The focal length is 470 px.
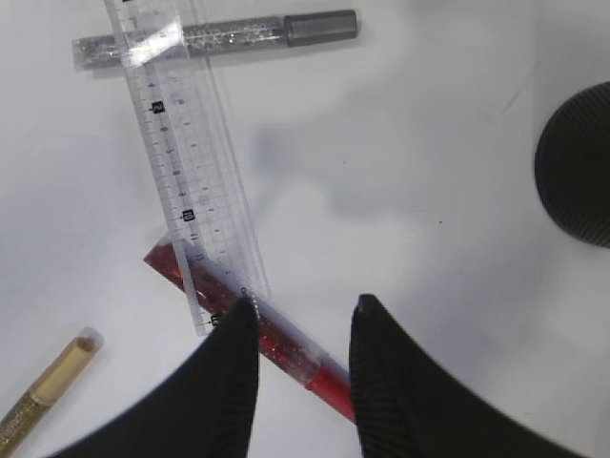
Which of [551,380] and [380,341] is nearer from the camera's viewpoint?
[380,341]

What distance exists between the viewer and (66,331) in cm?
23.0

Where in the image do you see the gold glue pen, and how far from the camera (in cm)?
[43, 395], 22.1 cm

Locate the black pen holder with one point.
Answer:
(577, 162)

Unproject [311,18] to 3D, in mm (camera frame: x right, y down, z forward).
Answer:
(2, -87, 213)

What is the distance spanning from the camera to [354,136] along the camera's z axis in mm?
226

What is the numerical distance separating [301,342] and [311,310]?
1.6cm

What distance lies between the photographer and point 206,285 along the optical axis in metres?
0.222

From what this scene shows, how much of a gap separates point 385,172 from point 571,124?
0.087 m

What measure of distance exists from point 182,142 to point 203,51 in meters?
0.042

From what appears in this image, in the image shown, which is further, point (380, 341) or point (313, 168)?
point (313, 168)

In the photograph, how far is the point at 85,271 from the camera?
0.748 feet

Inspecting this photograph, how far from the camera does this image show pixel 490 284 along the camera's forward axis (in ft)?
0.760

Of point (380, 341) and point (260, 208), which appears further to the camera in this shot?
point (260, 208)

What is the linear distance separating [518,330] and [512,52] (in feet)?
0.443

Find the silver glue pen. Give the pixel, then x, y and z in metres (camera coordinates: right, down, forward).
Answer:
(211, 35), at (-0.043, -0.078, 0.210)

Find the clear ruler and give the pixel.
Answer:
(186,162)

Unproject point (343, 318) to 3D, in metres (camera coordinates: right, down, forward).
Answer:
(0.018, 0.053, 0.232)

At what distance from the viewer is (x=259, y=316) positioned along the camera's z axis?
227 millimetres

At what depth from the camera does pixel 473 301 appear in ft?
0.761

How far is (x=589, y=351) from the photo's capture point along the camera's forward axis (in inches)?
9.24

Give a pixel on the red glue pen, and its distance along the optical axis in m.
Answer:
(287, 348), 0.224 m
